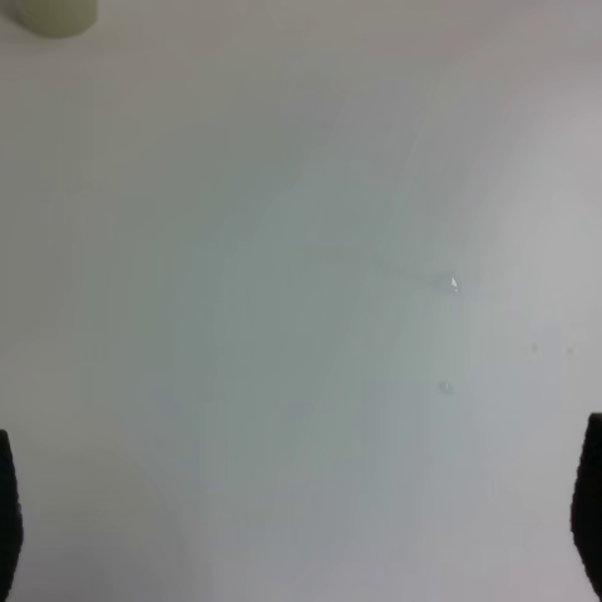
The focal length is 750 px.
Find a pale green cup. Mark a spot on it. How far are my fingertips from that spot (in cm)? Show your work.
Where the fingertips would meet: pixel (307, 499), depth ≈ 12.0 cm
Pale green cup: pixel (57, 21), depth ≈ 52.5 cm
Forward = object depth - fingertip depth = 52.5 - 12.0 = 40.5 cm
Right of the fingertips ≈ -15.7 cm
Down from the fingertips ≈ -22.6 cm
Total distance = √(forward² + right² + down²) = √(40.5² + (-15.7)² + (-22.6)²) = 49.0 cm
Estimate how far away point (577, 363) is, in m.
0.401
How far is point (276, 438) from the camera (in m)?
0.366
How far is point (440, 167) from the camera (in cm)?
48.4
